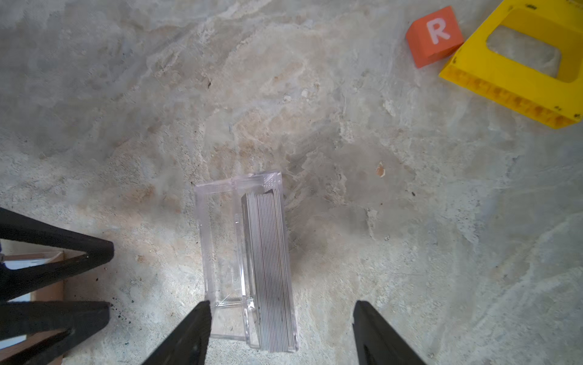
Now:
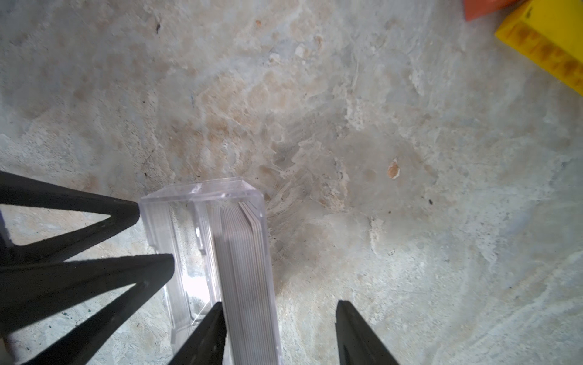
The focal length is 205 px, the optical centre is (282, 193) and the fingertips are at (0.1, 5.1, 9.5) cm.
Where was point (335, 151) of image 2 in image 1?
[334, 159]
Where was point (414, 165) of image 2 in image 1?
[395, 166]
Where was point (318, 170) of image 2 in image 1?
[322, 173]
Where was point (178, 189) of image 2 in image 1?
[216, 182]
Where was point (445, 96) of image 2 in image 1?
[411, 116]
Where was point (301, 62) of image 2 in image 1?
[306, 100]
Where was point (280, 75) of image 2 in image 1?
[291, 109]
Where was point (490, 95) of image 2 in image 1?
[444, 113]
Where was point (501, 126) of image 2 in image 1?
[457, 134]
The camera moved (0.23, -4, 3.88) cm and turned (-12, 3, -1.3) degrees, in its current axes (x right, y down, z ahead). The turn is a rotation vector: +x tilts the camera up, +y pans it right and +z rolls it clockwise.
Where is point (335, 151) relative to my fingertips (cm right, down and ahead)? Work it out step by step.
Match in image 1: (334, 159)
Lens distortion: small
Without the rotation = (334, 159) rotated by (12, -3, 1.3) degrees = (327, 114)
Shift in y = 114 - 151 = -37 px
Pixels from centre = 114 - 193 = -79 px
Depth = (focal length · move down - pixels from centre · move ahead) / shift = (205 · (-4) - (-79) · 3.88) / (-37) = (-820 - (-306.52)) / (-37) = -513.48 / (-37) = 13.9 cm
Right of the camera ≈ 3.6 cm
Down from the camera ≈ -2.6 cm
Offset = (right, down, depth) - fingertips = (3.6, -2.6, 13.9) - (0.1, 5.1, 9.5) = (3.5, -7.7, 4.4) cm
Between the fingers? no
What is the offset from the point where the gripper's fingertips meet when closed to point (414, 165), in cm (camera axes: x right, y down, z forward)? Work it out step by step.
Match in image 1: (395, 166)
Lens distortion: small
Without the rotation = (395, 166) rotated by (12, -3, 1.3) degrees = (388, 124)
Shift in y = 124 - 165 = -41 px
Pixels from centre = 124 - 193 = -69 px
Depth = (focal length · move down - pixels from centre · move ahead) / shift = (205 · (-4) - (-69) · 3.88) / (-41) = (-820 - (-267.72)) / (-41) = -552.28 / (-41) = 13.5 cm
Right of the camera = (x - centre x) · depth / focal length = (414 - 282) · 13.5 / 205 = 8.7 cm
Down from the camera = (y - centre y) · depth / focal length = (165 - 193) · 13.5 / 205 = -1.8 cm
Offset = (right, down, depth) - fingertips = (8.7, -1.8, 13.5) - (0.1, 5.1, 9.5) = (8.6, -6.9, 4.0) cm
Between the fingers? no
